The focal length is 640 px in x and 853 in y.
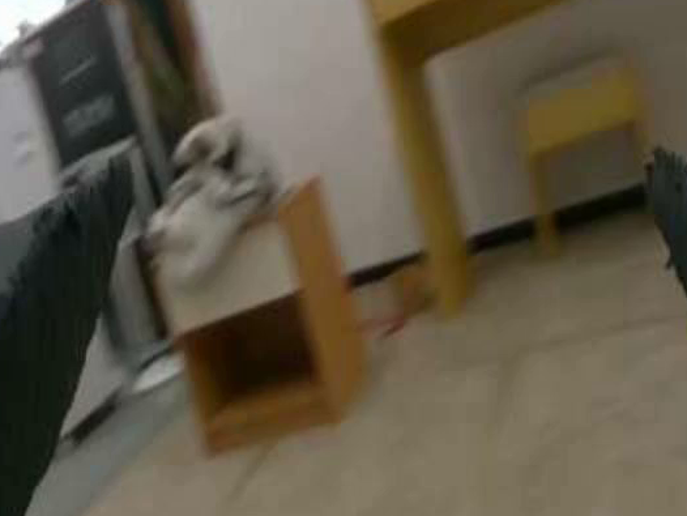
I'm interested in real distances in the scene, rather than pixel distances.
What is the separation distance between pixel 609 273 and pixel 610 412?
0.58 metres

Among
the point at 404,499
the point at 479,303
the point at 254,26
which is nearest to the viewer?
the point at 404,499

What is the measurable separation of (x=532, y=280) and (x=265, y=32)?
122.4 centimetres

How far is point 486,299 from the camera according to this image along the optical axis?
6.310 feet

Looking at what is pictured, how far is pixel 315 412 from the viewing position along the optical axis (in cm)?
168.1

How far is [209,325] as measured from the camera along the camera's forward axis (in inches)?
71.41

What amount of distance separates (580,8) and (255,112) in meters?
1.24

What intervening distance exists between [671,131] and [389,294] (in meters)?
1.01

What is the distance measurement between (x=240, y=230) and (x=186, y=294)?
0.689ft

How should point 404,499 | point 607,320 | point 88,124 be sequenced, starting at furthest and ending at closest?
point 88,124 → point 607,320 → point 404,499

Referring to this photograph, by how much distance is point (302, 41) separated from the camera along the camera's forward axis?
92.99 inches

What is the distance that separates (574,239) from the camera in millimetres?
2058

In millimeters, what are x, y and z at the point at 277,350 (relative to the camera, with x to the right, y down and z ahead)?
(-188, 196, 1854)

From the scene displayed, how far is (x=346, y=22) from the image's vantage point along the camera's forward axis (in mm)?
2272

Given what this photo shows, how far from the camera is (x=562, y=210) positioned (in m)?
2.16

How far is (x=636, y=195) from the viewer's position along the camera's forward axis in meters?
2.04

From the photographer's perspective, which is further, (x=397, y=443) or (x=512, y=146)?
(x=512, y=146)

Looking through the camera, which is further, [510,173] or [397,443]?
[510,173]

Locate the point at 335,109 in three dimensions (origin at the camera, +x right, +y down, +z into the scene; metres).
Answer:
(-0.030, -0.424, 2.370)

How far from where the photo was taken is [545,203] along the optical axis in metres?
1.98

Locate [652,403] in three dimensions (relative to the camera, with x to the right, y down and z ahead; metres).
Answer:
(0.574, 0.200, 1.199)

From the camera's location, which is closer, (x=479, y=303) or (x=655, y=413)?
(x=655, y=413)

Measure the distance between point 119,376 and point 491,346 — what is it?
1535 mm
